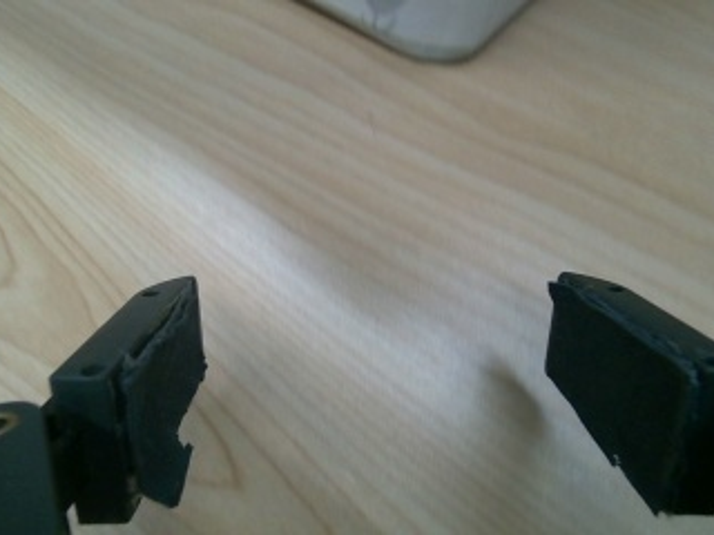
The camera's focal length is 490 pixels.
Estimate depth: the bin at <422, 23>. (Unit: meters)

That's 0.152 meters.

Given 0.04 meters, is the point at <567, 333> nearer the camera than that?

no

